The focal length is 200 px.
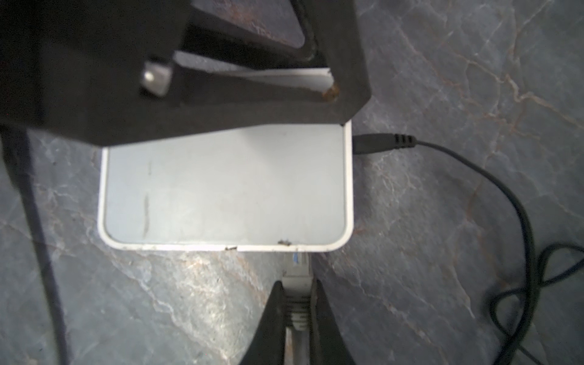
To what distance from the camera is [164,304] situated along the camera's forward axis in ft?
0.33

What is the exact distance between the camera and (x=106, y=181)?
0.277 feet

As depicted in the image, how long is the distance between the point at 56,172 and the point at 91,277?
56 mm

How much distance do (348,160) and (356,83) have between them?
0.03 m

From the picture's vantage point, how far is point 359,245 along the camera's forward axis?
0.10 meters

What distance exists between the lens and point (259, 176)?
82 millimetres

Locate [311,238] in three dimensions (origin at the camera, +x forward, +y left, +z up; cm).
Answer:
(8.0, -0.6, -2.3)

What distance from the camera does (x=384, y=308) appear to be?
0.10 m

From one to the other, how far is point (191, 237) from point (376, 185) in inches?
3.40

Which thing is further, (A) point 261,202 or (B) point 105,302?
(B) point 105,302

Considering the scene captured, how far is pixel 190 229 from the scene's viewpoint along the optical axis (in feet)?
0.27

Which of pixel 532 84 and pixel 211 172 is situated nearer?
pixel 211 172

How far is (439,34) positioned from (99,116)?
14.5 cm

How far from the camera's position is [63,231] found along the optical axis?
0.11m

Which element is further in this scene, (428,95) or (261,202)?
(428,95)

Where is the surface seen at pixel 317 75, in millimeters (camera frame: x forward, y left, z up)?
(83, -9, 38)

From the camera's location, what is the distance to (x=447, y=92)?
0.10 metres

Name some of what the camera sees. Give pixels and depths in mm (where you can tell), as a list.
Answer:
- black power lead [382,144]
- grey plug [297,268]: 86 mm
- white switch [226,189]: 82 mm
- bench [443,79]: 106 mm
